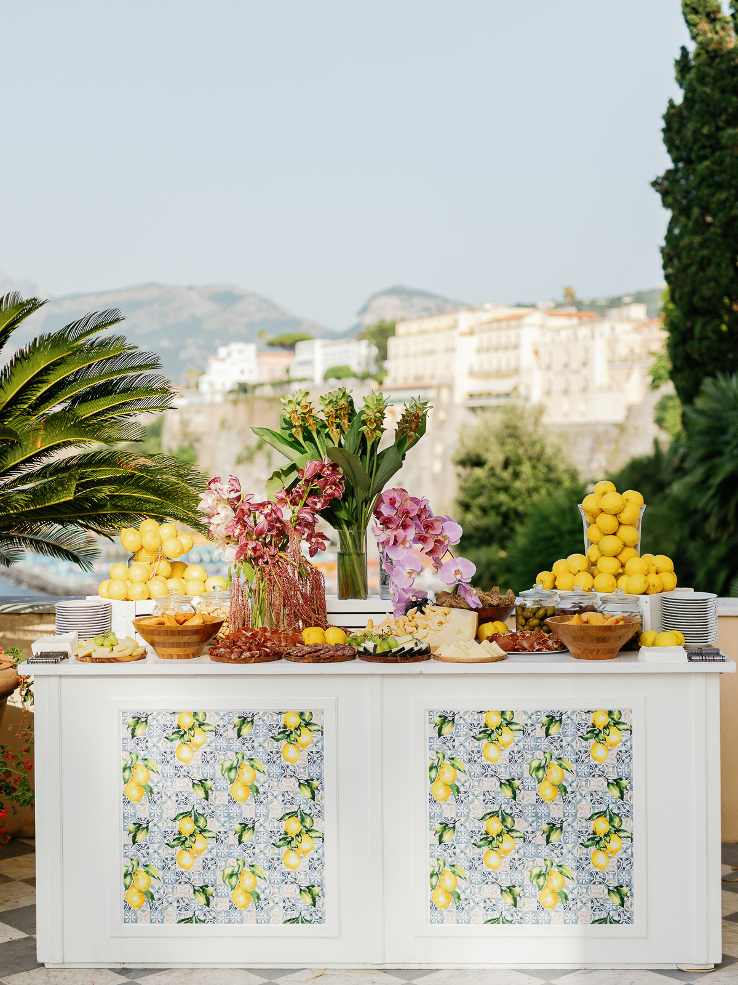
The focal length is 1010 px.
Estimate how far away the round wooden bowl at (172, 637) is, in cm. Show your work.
Opposite edges: (132, 622), (222, 623)
Actual size: about 27.3 cm
Apparent size = sqrt((222 - 132)^2 + (623 - 622)^2) = 90 px
Depth = focal length * actual size / apparent size = 1010 * 27.3 / 90 = 306.4 cm
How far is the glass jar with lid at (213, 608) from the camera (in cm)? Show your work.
Opposite edges: (218, 590), (218, 638)
Actual size: about 16.1 cm
Apparent size = 638 - 590 = 48 px
Depth = focal length * actual size / apparent size = 1010 * 16.1 / 48 = 338.8 cm
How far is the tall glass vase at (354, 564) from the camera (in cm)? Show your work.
Opposite edges: (351, 529), (352, 598)
Actual size: about 24.4 cm
Apparent size = sqrt((352 - 351)^2 + (598 - 529)^2) = 69 px
Depth = focal length * actual size / apparent size = 1010 * 24.4 / 69 = 357.2 cm
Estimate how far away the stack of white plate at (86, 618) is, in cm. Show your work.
Opposite edges: (55, 618), (111, 618)
Actual size: about 18.6 cm
Apparent size = 111 - 55 = 56 px
Depth = focal length * actual size / apparent size = 1010 * 18.6 / 56 = 335.5 cm
